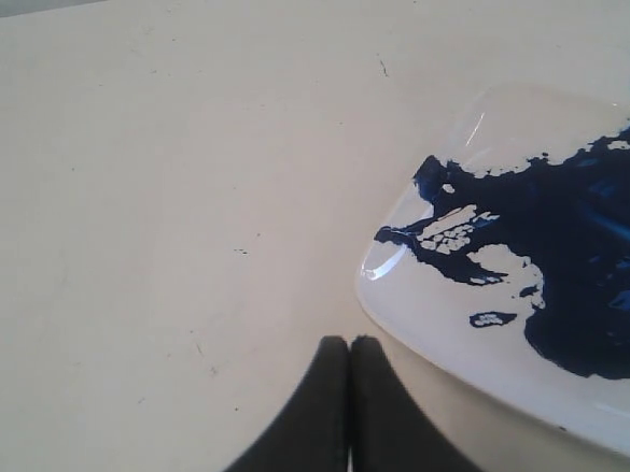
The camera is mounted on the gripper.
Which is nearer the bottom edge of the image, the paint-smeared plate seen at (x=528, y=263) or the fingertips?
The fingertips
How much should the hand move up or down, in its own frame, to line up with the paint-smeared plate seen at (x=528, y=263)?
Down 4.5 cm
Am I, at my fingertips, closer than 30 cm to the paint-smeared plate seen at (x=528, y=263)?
Yep
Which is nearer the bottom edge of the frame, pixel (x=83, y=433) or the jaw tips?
Pixel (x=83, y=433)
